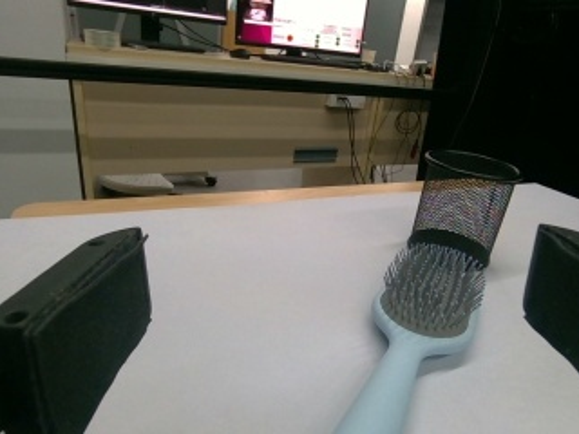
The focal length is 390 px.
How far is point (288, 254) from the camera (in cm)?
37.5
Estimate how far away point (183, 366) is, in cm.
23.3
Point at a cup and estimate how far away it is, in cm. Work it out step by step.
Position in the image: (471, 179)
Edge pixels: (421, 193), (503, 216)
Span in pixels = sqrt((503 - 421)^2 + (216 - 193)^2) = 85 px
True span ≈ 7.6 cm
Depth = focal length * true span / span in pixels = 390 * 7.6 / 85 = 34.9 cm
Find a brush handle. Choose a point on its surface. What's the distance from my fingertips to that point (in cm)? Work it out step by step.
Where the fingertips would meet: pixel (328, 243), depth ≈ 11.4 cm
Brush handle: pixel (375, 415), depth ≈ 19.8 cm
Ahead = object depth - fingertip depth = 19.8 - 11.4 = 8.4 cm
Right of the fingertips ≈ 3.1 cm
Down from the fingertips ≈ 9.3 cm
Total distance = sqrt(ahead^2 + right^2 + down^2) = sqrt(8.4^2 + 3.1^2 + 9.3^2) = 12.9 cm
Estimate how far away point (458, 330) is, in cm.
26.2
